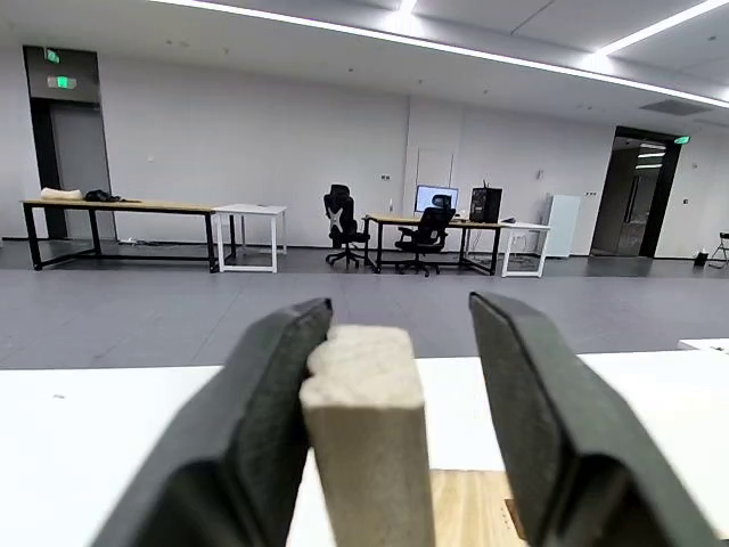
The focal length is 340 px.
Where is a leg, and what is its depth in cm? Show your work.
Position in the image: (367, 457)
Opposite edges: (311, 441), (426, 432)
Size in the image = √((426 − 311)² + (441 − 432)²) = 115 px
Physical size ≈ 2.4 cm
Distance = focal length × physical size ÷ size in the image = 340 × 2.4 ÷ 115 = 7.1 cm
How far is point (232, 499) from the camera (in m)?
0.052
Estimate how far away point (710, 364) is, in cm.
59.5
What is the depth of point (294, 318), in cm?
7.7
